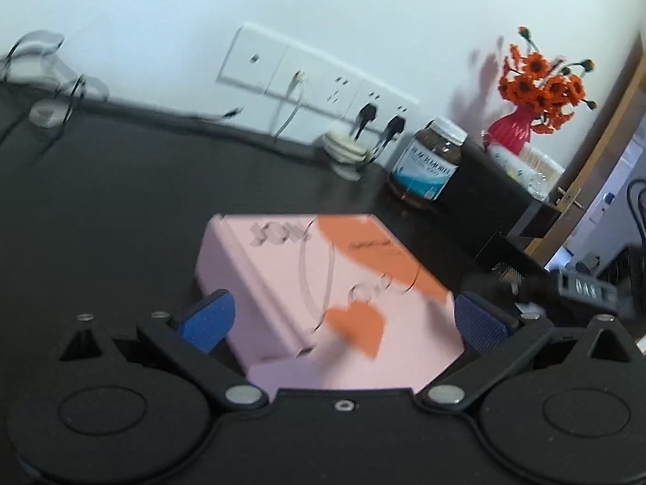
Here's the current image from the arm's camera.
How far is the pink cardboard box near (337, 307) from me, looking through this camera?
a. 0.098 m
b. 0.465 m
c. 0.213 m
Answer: c
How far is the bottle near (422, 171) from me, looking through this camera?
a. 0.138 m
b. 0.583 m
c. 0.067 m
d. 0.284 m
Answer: b
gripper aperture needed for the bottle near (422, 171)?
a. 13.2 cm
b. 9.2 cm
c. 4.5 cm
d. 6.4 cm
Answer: b
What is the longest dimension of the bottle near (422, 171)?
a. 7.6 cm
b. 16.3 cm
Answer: b
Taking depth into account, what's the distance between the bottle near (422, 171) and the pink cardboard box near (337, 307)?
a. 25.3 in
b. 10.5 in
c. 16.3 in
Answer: c
